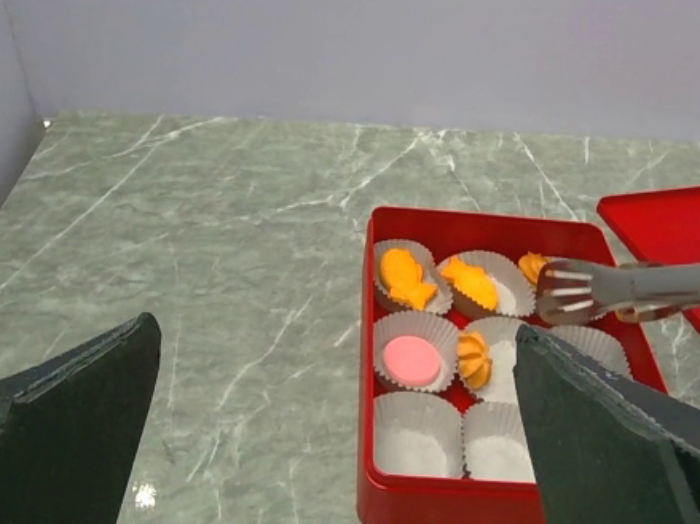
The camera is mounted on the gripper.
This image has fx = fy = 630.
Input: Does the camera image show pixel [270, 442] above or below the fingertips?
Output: Below
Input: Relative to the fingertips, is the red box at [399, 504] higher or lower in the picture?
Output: Lower
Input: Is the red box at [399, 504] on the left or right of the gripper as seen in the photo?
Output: Right
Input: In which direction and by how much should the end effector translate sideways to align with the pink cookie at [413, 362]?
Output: Right by 4.5 centimetres
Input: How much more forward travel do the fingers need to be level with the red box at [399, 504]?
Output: 4.1 centimetres
